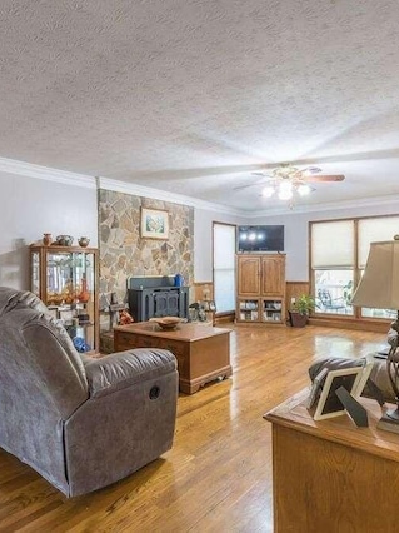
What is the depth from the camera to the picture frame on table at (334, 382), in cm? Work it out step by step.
Opposite edges: (367, 359), (313, 419)
Real size across the line of sight: about 32.5 cm
Apparent size = sqrt((367 - 313)^2 + (419 - 359)^2) = 81 px
Focal length: about 370 px
Distance from the camera = focal length * real size / apparent size = 370 * 32.5 / 81 = 148.5 cm
